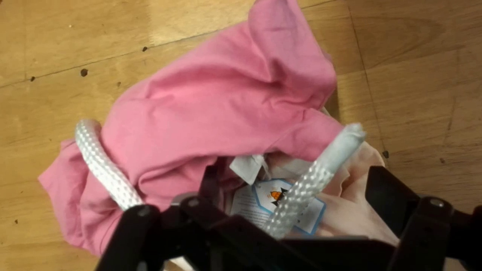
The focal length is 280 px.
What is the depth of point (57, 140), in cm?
30.9
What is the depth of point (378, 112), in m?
0.243
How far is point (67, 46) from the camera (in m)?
0.325
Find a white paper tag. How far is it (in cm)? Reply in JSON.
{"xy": [270, 192], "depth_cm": 19.0}
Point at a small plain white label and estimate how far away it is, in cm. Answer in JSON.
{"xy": [246, 170], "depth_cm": 16.1}
